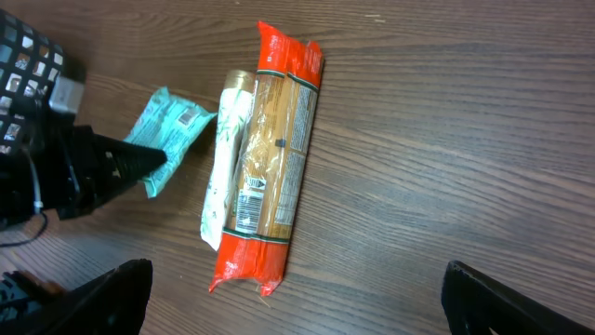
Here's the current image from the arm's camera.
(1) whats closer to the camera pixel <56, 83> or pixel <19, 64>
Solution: Pixel <56, 83> is nearer the lens.
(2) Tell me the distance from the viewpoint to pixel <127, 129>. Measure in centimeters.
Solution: 48.6 cm, roughly.
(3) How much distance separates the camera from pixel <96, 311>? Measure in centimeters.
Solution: Around 7.1 cm.
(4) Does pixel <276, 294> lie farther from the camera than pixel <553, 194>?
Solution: Yes.
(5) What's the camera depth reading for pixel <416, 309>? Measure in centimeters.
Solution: 29.7 cm, roughly.
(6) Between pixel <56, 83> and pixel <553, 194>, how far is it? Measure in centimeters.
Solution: About 49.2 cm apart.
